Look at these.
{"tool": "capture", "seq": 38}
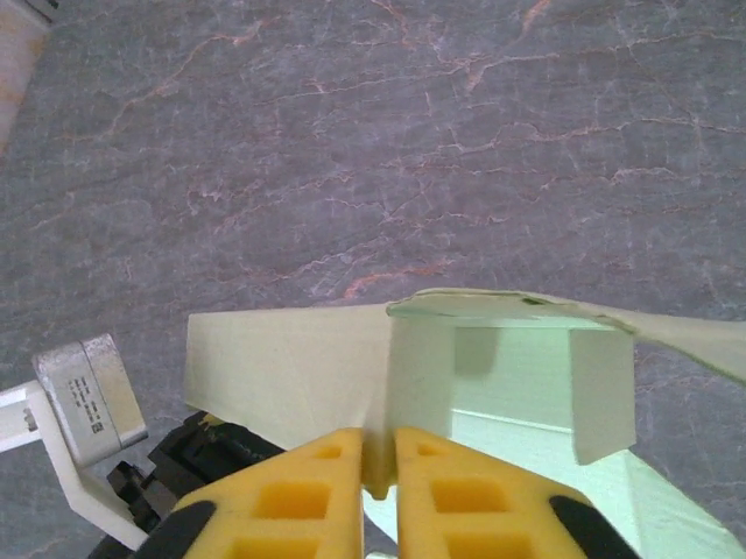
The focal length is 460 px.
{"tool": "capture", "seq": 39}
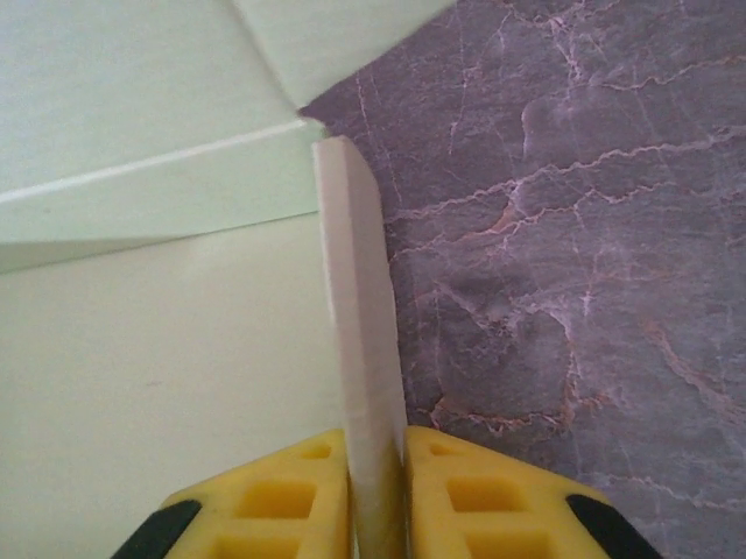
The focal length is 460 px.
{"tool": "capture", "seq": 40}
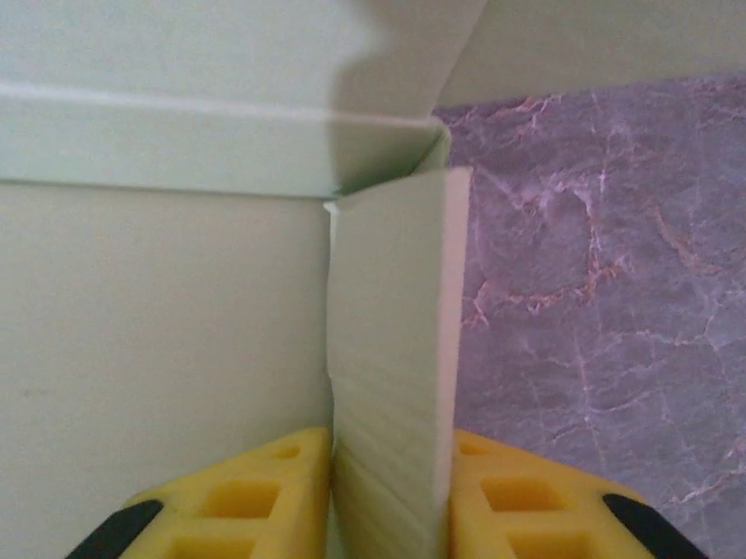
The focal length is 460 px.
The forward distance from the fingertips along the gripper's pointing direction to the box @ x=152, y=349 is 0.007 m.
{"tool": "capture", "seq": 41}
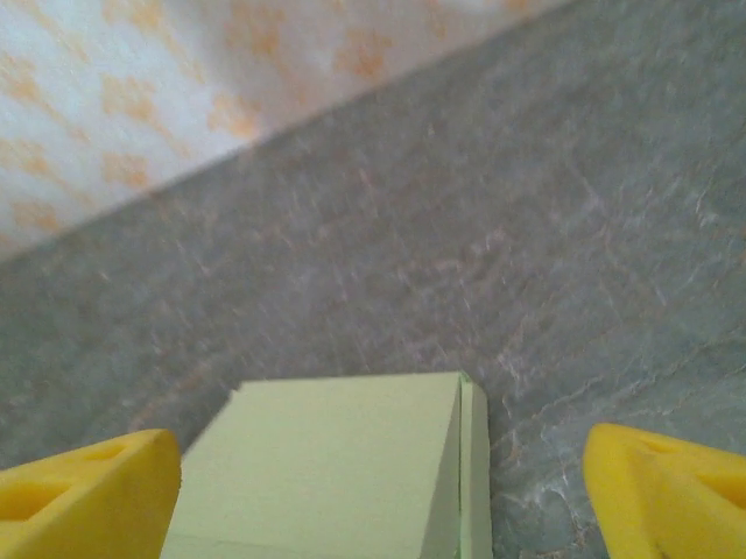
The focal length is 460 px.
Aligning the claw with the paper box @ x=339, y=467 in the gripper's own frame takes 0.017 m left and 0.092 m down.
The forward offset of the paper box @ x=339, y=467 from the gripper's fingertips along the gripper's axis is 0.076 m.
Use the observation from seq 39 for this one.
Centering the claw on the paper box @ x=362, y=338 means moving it 0.003 m left and 0.031 m up.
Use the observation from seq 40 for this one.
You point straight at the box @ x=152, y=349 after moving 0.046 m left and 0.019 m up.
